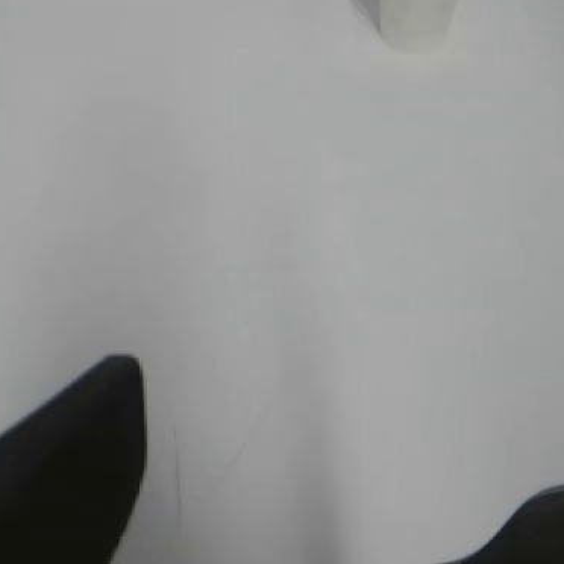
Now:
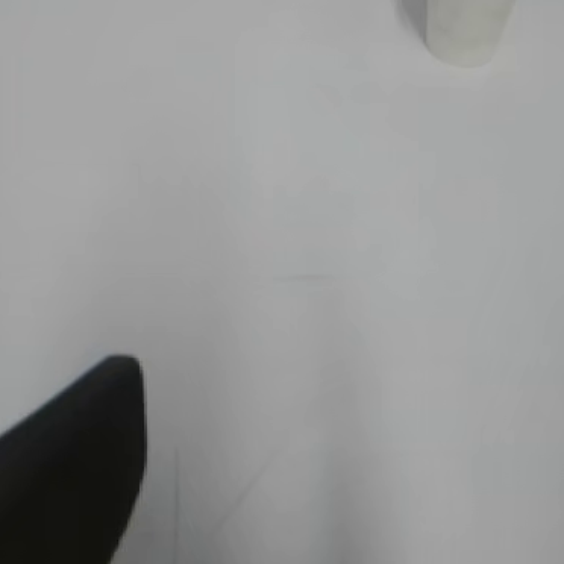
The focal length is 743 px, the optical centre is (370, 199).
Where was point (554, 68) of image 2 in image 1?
[499, 53]
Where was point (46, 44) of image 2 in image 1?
[19, 46]
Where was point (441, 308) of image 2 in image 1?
[400, 285]
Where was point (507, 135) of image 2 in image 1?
[456, 120]
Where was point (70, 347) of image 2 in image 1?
[69, 337]
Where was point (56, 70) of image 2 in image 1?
[32, 72]
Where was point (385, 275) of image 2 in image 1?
[350, 257]
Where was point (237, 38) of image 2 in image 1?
[202, 33]
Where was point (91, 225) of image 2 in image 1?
[78, 222]
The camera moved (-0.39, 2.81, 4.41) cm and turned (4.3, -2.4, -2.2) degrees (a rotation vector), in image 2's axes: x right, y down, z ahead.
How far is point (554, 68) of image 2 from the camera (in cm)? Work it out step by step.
Same point in image 1: (499, 53)
Lens distortion: small
Without the rotation = (499, 53) rotated by (-4.3, 2.4, 2.2) degrees = (534, 115)
Shift in y = 115 - 68 = 47 px
Pixels from centre = 115 - 199 = -84 px
Depth = (focal length · move down - pixels from centre · move ahead) / shift = (743 · 2.81 - (-84) · 4.41) / 47 = (2087.83 - (-370.44)) / 47 = 2458.27 / 47 = 52.3 cm
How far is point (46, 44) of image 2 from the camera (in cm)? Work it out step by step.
Same point in image 1: (19, 46)
Lens distortion: small
Without the rotation = (19, 46) rotated by (-4.3, 2.4, 2.2) degrees = (65, 93)
Shift in y = 93 - 44 = 49 px
Pixels from centre = 93 - 199 = -106 px
Depth = (focal length · move down - pixels from centre · move ahead) / shift = (743 · 2.81 - (-106) · 4.41) / 49 = (2087.83 - (-467.46)) / 49 = 2555.29 / 49 = 52.1 cm
